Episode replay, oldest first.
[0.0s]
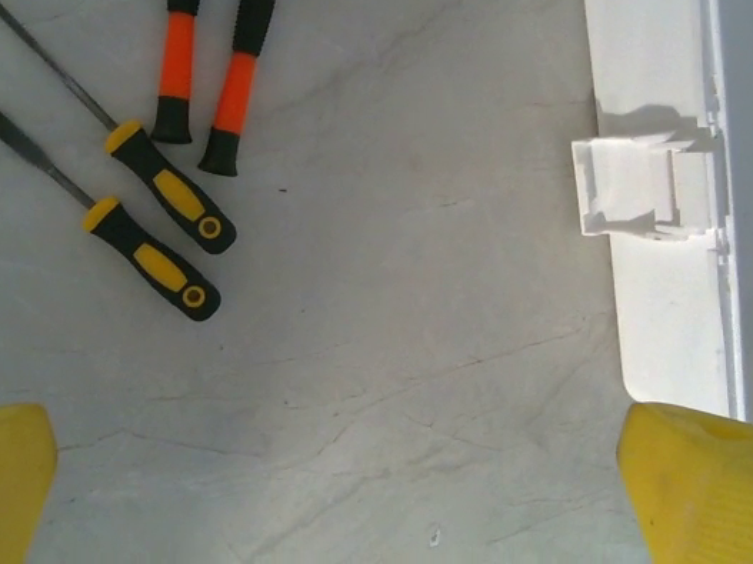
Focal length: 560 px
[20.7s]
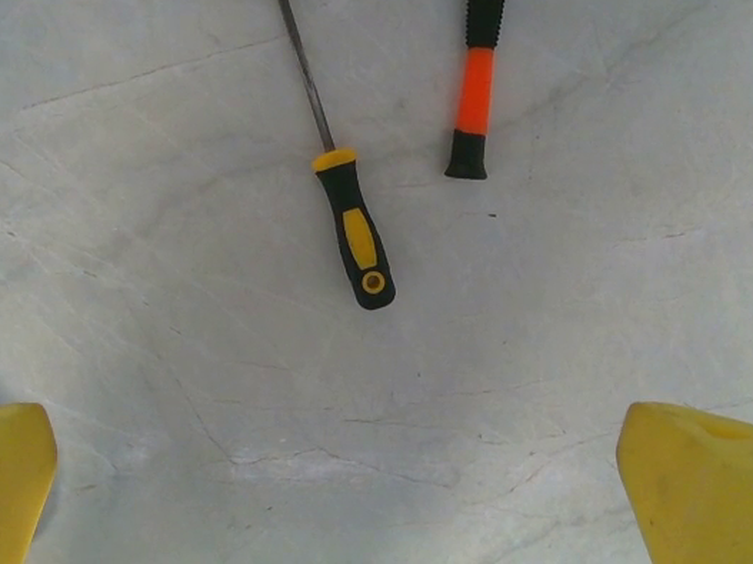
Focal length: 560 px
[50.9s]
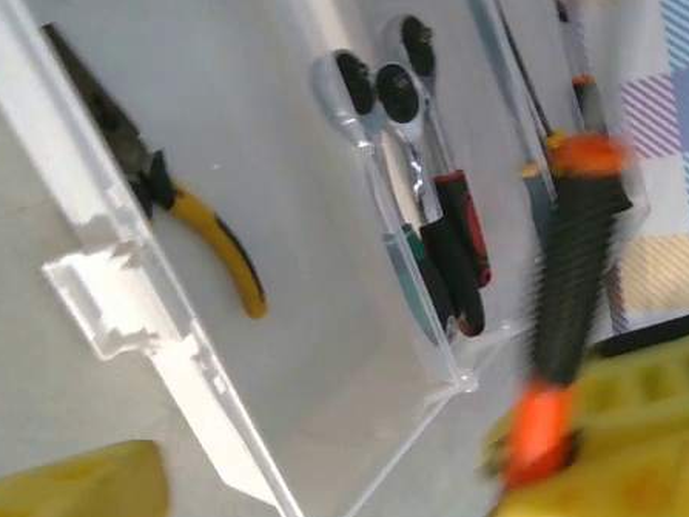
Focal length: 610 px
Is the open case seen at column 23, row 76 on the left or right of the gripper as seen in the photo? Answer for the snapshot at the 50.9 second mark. I'm going with left.
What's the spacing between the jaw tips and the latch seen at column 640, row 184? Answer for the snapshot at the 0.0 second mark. 8.5 in, roughly.
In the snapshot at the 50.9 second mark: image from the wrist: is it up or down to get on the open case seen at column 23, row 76 Looks like up.
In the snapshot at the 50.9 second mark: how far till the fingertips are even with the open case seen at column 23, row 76 The open case seen at column 23, row 76 is 5.6 in ahead.
